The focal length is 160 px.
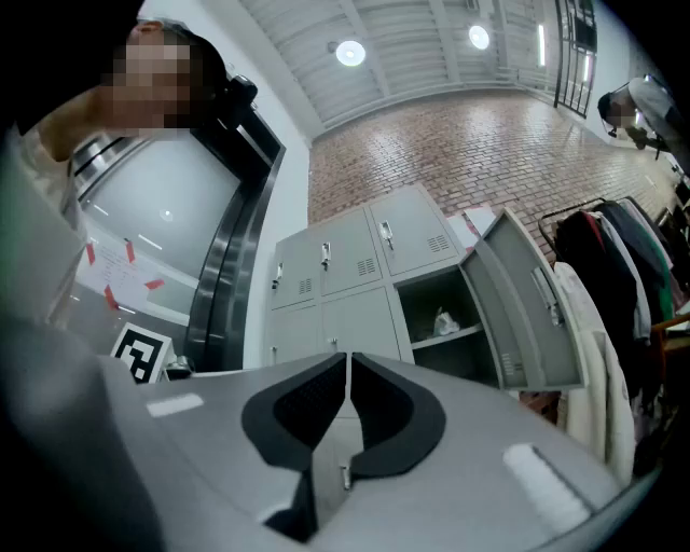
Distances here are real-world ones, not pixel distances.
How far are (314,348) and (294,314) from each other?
0.587ft

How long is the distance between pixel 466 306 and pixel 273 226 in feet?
3.928

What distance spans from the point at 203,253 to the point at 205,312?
32.2 centimetres

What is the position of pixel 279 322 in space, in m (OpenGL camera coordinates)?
(-0.301, -0.219, -0.688)

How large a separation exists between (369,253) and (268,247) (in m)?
0.665

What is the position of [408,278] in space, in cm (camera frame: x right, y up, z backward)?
(21.3, -1.5, -54.4)

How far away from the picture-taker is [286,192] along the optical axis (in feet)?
4.552

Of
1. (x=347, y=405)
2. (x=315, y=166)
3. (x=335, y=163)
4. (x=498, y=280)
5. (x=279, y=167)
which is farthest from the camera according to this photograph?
(x=315, y=166)

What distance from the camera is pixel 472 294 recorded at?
0.429 metres

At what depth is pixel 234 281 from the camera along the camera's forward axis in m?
0.669

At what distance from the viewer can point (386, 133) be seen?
1.823m

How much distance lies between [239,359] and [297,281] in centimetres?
41.5

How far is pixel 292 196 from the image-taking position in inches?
58.54

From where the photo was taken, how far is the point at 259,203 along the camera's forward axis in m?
0.935

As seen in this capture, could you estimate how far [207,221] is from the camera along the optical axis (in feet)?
2.563

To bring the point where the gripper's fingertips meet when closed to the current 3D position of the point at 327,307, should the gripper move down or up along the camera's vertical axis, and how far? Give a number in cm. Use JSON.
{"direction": "down", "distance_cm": 7.7}

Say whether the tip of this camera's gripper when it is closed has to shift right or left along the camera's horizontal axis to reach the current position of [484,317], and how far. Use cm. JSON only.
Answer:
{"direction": "right", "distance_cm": 41.2}

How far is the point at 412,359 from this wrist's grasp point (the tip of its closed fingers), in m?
0.431

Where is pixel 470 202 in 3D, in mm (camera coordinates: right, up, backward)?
(897, 523, -957)

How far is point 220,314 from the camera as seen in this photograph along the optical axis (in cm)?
62.4

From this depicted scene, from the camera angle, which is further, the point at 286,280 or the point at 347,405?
the point at 286,280

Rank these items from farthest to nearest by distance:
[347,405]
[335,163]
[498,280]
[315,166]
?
1. [315,166]
2. [335,163]
3. [347,405]
4. [498,280]

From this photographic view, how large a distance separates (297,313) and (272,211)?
0.833 meters

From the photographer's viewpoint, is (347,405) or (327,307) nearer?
(347,405)

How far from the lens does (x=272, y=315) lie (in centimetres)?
72.5

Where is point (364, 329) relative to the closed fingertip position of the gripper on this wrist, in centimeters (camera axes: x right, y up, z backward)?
(6.8, -13.2, -42.3)

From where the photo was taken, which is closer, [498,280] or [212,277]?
[498,280]
